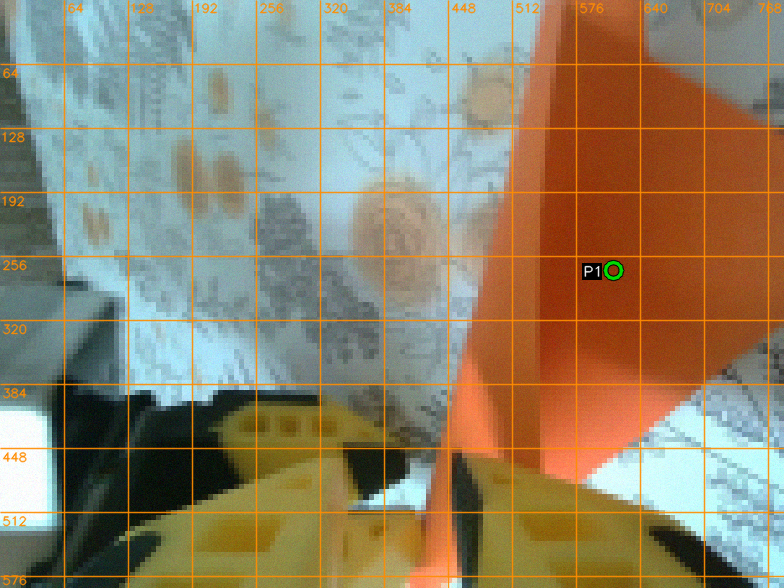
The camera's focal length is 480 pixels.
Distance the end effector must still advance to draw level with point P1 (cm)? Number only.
2.5
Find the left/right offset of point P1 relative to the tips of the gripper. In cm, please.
right 4.6
